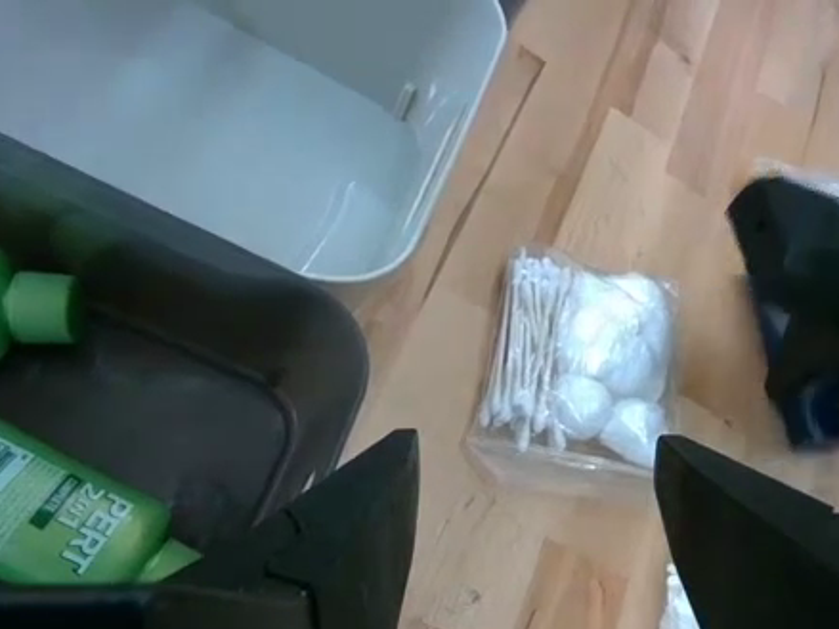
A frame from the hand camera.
To close up the packing gap between the gripper and the green bottles seen at x=0, y=486, which direction should the green bottles seen at x=0, y=486 be pushed, as seen from the camera, right or left?
right
For the slowest grab of the green bottles seen at x=0, y=486, should the gripper parked at the right or left edge of the picture be used?
right
